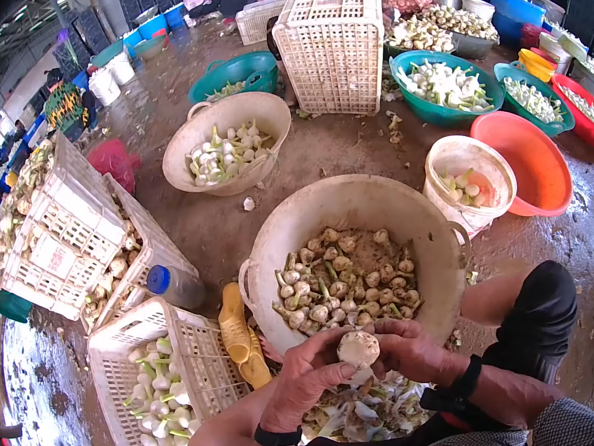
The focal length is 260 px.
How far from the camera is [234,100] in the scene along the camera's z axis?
1.064m

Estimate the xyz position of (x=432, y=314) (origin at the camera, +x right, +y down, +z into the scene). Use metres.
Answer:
(0.340, 0.231, 0.558)

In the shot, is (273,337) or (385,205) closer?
(273,337)

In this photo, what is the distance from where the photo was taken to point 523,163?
754 millimetres

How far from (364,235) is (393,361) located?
0.504m

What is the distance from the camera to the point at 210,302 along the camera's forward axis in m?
0.737

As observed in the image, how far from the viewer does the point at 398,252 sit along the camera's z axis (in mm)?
729

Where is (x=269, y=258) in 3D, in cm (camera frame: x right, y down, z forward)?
(-7.4, 9.4, 68.6)

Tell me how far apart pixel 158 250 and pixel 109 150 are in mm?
673

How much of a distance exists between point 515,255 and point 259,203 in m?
0.948

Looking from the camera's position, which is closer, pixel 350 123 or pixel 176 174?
pixel 176 174

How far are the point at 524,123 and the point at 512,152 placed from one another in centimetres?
16.8

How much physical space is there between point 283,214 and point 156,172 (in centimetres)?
89.5

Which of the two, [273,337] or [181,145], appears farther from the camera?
[181,145]

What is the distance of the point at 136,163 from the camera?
1.222m

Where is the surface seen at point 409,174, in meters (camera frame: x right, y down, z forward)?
(0.415, -0.186, 0.880)

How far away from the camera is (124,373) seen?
0.559m

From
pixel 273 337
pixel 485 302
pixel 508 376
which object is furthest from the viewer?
pixel 273 337

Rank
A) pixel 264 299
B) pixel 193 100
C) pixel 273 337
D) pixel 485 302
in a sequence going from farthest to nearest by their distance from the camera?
1. pixel 193 100
2. pixel 264 299
3. pixel 273 337
4. pixel 485 302

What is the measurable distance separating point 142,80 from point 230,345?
3207 mm

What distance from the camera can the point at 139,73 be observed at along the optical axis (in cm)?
261.8

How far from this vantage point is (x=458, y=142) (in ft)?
2.055

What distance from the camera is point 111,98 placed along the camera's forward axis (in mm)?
2219
